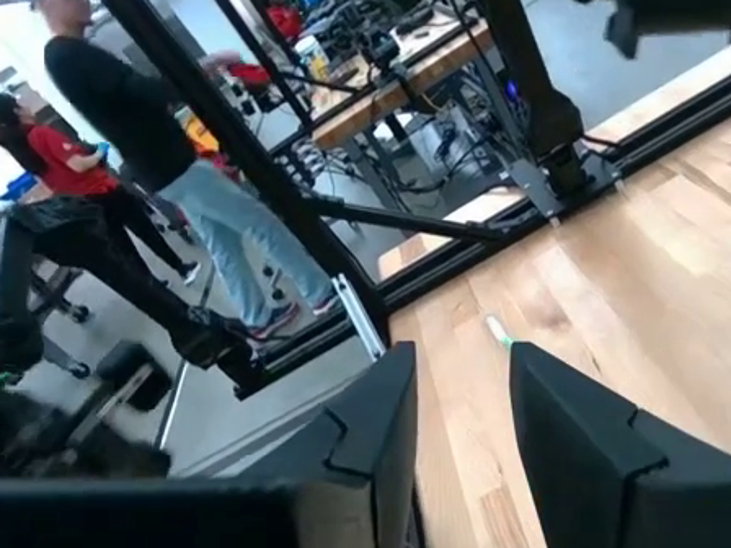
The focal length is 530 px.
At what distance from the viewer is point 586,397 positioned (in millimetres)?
76

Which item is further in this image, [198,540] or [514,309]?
[514,309]

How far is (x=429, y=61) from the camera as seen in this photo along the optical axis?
6.145 feet

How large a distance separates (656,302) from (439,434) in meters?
0.285

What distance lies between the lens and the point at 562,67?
3322mm

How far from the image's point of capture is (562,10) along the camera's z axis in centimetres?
413.7

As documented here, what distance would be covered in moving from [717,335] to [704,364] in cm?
3.7

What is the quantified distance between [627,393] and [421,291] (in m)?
0.380

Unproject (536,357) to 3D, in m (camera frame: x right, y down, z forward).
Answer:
(0.031, 0.015, 0.093)

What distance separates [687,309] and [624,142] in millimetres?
355

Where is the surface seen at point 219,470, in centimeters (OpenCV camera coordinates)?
(-61.6, 84.2, 233.2)

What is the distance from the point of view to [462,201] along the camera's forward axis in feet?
7.649

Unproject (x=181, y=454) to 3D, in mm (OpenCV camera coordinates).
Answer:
(-856, 851, 2587)

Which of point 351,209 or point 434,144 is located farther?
point 434,144

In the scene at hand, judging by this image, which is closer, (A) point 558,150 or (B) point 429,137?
(A) point 558,150

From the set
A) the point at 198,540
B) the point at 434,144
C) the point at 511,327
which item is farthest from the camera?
the point at 434,144

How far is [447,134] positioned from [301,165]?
1157mm

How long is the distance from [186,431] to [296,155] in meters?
1.521

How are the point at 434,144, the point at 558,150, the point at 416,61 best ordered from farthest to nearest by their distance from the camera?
the point at 434,144, the point at 416,61, the point at 558,150

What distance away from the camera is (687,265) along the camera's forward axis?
565mm

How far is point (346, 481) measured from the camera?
0.056 m

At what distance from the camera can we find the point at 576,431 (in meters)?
0.071

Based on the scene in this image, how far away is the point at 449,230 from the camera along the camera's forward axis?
779 mm
